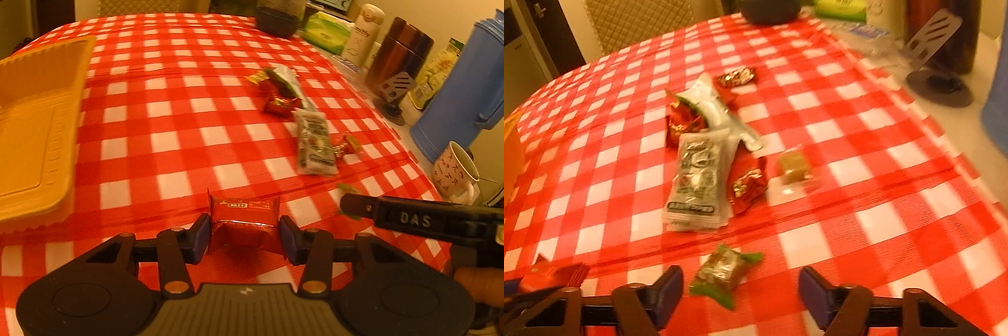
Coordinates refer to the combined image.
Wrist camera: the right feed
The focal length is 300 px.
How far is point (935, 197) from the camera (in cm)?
18.8
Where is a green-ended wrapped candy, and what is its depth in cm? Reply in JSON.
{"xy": [723, 272], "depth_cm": 17.3}
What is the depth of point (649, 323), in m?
0.072
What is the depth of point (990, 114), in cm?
21.4
